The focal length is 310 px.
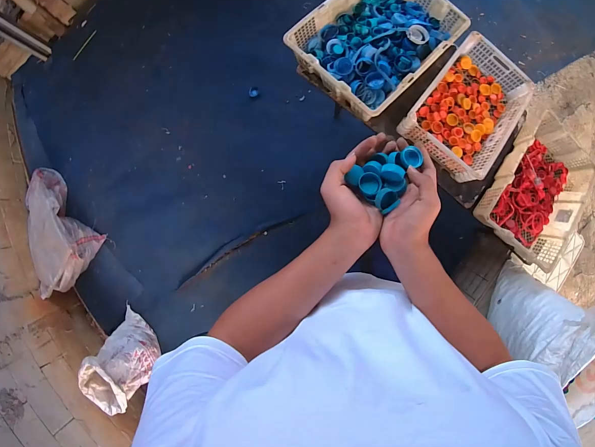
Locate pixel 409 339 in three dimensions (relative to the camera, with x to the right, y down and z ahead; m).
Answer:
(0.116, 0.127, 0.301)

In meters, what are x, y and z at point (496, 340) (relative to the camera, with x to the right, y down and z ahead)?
(0.265, 0.170, 0.342)

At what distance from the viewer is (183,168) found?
1.50 m

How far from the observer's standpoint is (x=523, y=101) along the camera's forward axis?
73.4 cm

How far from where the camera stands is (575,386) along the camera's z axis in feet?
2.12

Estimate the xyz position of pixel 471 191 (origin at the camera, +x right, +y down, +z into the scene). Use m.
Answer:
(0.559, -0.097, 0.894)

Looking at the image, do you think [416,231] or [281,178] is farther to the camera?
[281,178]

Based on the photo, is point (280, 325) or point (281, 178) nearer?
point (280, 325)

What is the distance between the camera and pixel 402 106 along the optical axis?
0.89 m

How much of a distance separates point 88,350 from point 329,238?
6.576ft

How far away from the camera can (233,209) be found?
1478mm

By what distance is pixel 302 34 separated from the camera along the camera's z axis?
0.83 m

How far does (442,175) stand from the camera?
908 mm

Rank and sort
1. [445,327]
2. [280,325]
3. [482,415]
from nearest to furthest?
[482,415], [445,327], [280,325]

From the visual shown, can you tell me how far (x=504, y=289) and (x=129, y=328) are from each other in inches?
73.78

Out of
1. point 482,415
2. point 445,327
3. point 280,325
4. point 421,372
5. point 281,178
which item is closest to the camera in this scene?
point 482,415

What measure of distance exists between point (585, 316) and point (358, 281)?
0.71 metres

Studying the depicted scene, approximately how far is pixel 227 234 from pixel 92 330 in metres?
1.24

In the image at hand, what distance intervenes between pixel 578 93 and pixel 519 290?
1480 millimetres

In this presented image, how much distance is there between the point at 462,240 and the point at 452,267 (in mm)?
176

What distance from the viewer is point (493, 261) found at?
112.7cm

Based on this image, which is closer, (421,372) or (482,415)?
(482,415)

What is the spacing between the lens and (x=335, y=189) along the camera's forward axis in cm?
39.5
